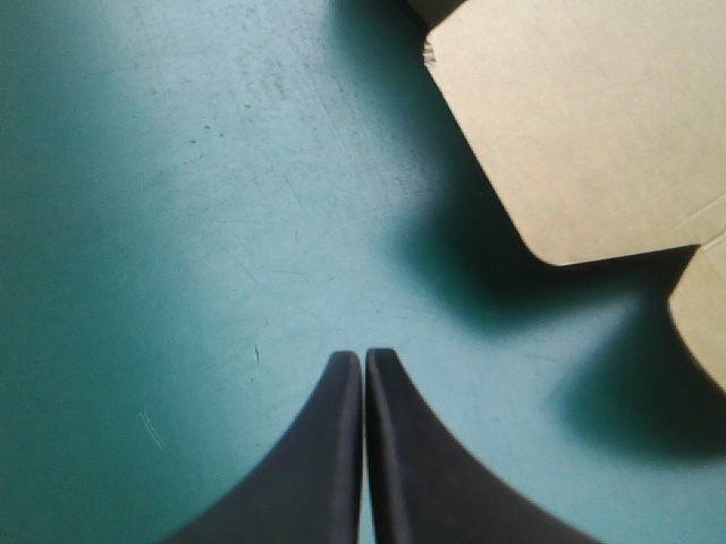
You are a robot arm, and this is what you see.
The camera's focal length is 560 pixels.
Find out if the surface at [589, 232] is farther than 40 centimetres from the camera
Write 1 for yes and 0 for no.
0
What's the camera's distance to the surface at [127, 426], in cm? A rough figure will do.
24
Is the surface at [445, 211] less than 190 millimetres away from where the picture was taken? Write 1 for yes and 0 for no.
0
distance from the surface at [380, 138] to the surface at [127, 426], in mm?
206
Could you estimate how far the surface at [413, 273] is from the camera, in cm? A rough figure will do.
30
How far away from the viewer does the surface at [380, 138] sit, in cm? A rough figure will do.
34
